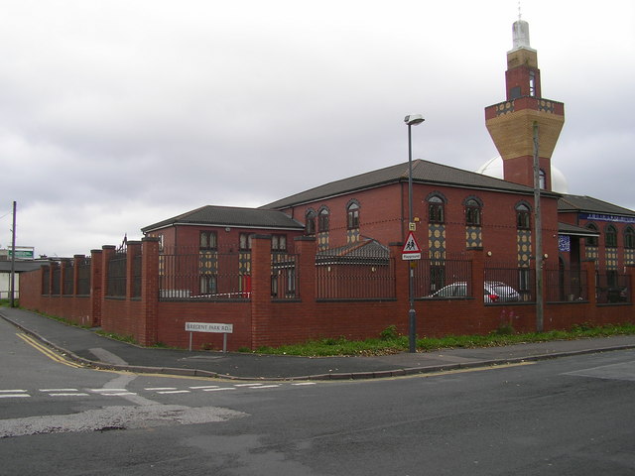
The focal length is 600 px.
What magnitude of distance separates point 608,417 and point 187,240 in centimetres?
3010

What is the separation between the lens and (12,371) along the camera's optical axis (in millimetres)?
13430

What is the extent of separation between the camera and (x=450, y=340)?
1880 centimetres

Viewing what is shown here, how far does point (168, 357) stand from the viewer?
1549 cm

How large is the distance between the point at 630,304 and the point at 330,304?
55.1 feet

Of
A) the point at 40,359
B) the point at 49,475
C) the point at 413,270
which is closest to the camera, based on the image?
the point at 49,475

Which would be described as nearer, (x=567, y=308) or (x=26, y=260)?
(x=567, y=308)

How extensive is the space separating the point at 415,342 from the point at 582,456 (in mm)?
10625

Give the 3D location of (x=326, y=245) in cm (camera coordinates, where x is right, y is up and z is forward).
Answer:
(58, -46, 3675)

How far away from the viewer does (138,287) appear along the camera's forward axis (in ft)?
62.4

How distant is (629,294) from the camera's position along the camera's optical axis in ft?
90.5

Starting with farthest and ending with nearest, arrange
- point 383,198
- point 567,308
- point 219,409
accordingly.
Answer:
point 383,198
point 567,308
point 219,409

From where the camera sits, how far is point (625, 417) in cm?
827

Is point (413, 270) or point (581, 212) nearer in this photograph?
point (413, 270)

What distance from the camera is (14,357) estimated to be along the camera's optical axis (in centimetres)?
1636

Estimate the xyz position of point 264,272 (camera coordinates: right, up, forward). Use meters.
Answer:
(-1.48, -0.95, 16.61)

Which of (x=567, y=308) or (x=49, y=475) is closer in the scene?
(x=49, y=475)

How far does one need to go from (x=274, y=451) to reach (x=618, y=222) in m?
46.2

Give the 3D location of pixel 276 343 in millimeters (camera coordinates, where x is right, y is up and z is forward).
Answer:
(-1152, -2957, 16672)

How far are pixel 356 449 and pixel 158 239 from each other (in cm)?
1305

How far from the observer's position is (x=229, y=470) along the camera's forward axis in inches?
229

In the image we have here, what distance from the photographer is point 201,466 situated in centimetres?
592

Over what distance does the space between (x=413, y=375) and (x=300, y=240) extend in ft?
18.4
